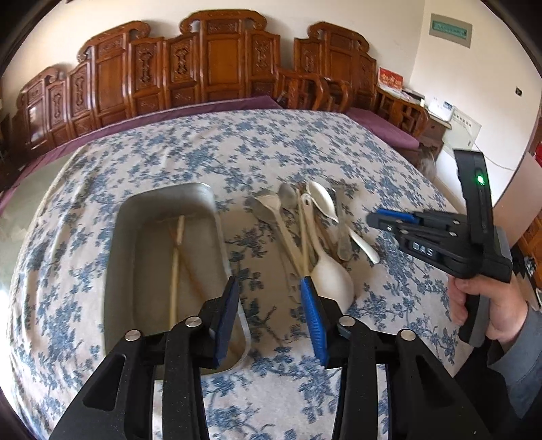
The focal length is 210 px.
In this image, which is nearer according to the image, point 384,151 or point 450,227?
point 450,227

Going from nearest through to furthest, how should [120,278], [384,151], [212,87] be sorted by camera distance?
[120,278], [384,151], [212,87]

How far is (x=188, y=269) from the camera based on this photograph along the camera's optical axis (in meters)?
0.220

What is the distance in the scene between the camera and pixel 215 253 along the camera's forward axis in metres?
0.239

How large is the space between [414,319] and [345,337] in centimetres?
20.7

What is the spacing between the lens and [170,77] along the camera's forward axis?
0.858 m

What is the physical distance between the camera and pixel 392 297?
0.217 metres

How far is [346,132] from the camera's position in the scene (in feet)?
1.819

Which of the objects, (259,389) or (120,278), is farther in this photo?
(120,278)

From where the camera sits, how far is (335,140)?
1.612ft

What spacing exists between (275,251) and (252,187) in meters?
0.127

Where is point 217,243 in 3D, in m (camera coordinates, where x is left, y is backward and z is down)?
(0.064, -0.249, 0.016)

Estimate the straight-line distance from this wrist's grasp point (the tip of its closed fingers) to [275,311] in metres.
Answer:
0.085

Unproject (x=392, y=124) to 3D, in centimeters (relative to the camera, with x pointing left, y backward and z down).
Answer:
(-86.2, -115.5, -75.3)

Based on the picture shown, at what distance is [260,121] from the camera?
53.3cm

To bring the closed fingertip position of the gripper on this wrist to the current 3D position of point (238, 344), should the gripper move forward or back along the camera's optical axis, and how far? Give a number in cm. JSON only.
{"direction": "forward", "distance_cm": 4.5}

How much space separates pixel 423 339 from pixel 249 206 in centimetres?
30.2

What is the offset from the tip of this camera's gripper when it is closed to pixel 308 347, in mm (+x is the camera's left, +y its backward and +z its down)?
(-37, -47, 79)

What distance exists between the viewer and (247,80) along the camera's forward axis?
3.318 feet

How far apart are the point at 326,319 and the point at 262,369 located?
0.123 metres

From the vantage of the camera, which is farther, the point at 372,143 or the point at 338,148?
the point at 372,143

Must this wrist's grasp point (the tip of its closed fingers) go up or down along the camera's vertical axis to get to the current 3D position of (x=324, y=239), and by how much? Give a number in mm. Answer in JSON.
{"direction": "up", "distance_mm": 23}

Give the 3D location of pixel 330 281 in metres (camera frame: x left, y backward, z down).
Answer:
(-0.061, -0.202, 0.052)

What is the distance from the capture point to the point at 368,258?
25.4cm

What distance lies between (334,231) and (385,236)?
8.6 centimetres

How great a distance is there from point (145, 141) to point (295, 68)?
112.8cm

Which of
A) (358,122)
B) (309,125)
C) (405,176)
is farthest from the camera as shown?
(358,122)
